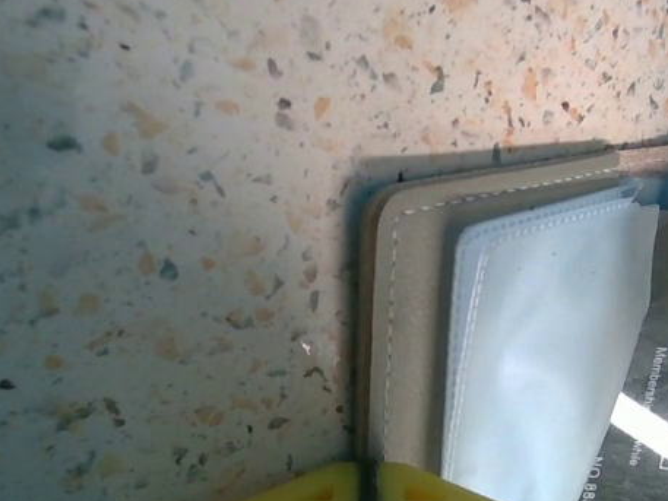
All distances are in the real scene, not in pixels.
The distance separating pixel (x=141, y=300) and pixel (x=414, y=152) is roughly 4.2 centimetres.
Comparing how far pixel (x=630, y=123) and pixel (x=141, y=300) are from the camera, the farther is pixel (x=630, y=123).
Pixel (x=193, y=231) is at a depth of 6.7 centimetres.
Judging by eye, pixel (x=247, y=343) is 7.5 centimetres from the camera.
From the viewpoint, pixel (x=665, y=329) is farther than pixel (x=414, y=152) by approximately 3.3 centimetres.
